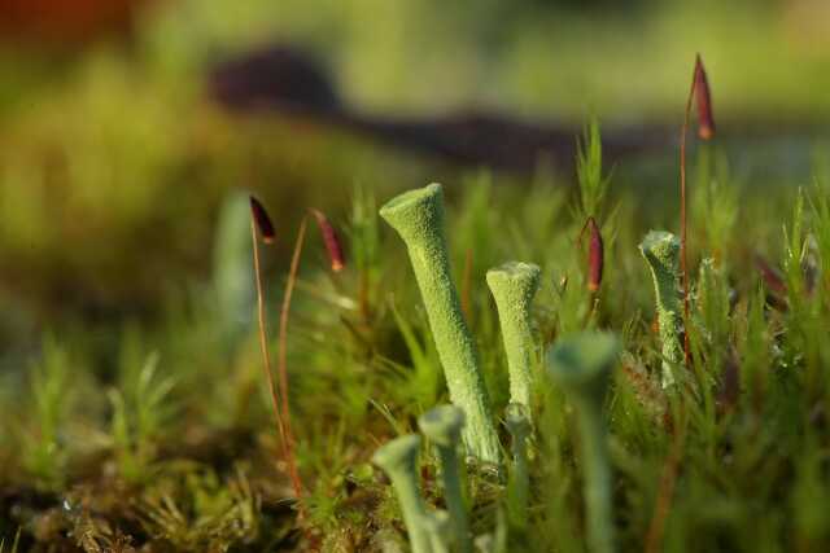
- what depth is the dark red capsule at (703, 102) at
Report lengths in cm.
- Roughly 7.8 cm from the viewpoint.
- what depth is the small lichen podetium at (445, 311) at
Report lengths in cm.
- Roughly 7.7 cm from the viewpoint.
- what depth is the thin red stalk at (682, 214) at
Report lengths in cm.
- Roughly 7.7 cm from the viewpoint.
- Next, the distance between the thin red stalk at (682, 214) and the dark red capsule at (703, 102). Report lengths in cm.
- approx 0.7 cm
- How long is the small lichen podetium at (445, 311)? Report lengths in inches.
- Approximately 0.6 in.
